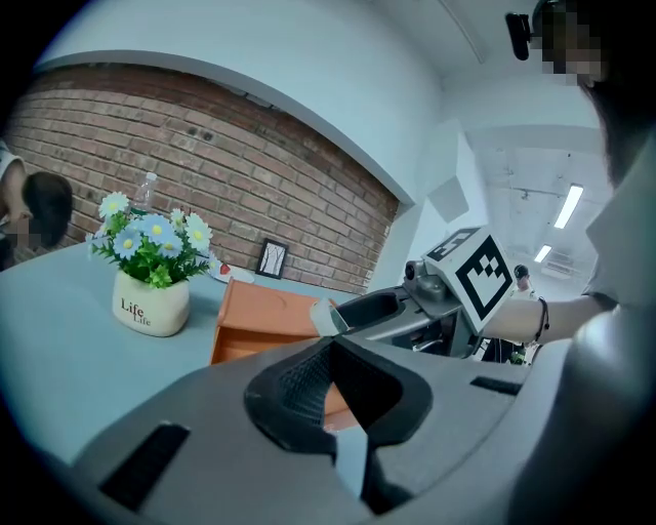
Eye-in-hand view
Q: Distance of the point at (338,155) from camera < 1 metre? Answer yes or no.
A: Yes
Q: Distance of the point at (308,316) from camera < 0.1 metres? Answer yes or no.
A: No
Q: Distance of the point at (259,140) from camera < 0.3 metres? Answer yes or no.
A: No
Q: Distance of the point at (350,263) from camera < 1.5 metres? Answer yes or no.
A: Yes
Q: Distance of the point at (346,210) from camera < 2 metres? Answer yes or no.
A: Yes
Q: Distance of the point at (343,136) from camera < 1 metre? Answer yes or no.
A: Yes
